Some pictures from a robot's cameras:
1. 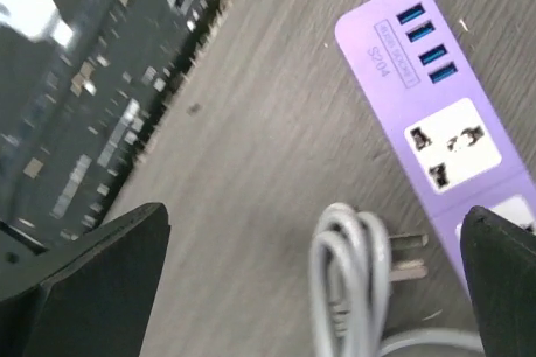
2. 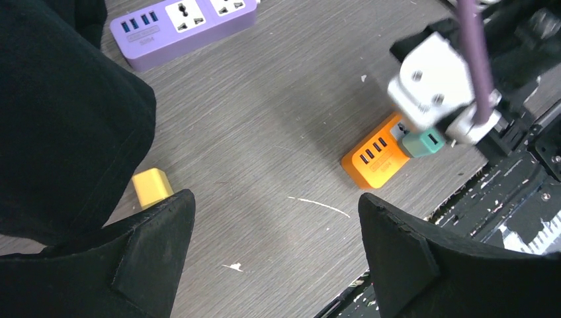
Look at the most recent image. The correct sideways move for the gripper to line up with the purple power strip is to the left.
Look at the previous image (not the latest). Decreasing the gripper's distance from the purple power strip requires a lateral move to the right.
